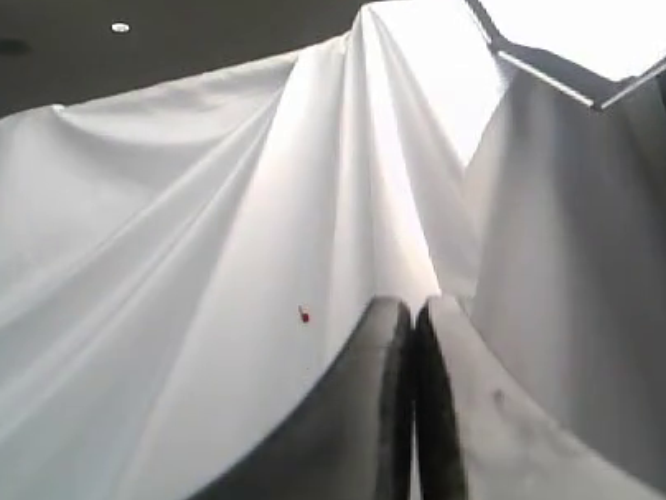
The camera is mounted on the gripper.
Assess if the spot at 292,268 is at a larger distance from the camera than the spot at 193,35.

No

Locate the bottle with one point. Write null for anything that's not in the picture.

null

